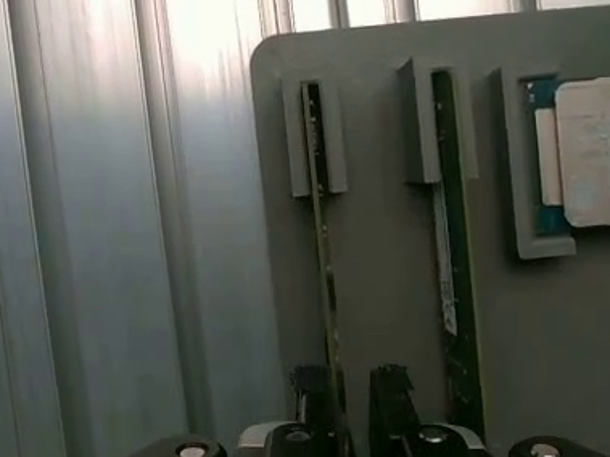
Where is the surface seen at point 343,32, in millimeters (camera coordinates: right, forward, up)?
(12, 194, 61)

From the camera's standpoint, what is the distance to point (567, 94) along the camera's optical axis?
0.593ft

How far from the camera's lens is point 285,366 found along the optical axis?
20.2 centimetres

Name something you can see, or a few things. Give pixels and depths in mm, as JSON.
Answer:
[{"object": "ram stick", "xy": [321, 229], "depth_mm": 171}]

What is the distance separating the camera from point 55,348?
0.206 meters

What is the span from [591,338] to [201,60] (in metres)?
0.152

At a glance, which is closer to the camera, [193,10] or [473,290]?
[473,290]

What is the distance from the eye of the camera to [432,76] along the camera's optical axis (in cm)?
17.4

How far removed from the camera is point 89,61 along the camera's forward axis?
0.199m

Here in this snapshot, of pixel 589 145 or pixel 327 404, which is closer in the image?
pixel 327 404

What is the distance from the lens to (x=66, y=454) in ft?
0.684

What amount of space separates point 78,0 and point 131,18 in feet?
0.059

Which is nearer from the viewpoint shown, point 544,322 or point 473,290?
point 473,290

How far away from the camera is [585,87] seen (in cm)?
18.1

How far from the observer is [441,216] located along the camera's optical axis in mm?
184

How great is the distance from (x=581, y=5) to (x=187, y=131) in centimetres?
13.4

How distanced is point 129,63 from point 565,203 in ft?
0.461

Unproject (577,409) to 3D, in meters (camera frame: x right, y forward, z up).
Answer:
(0.086, 0.203, -0.057)
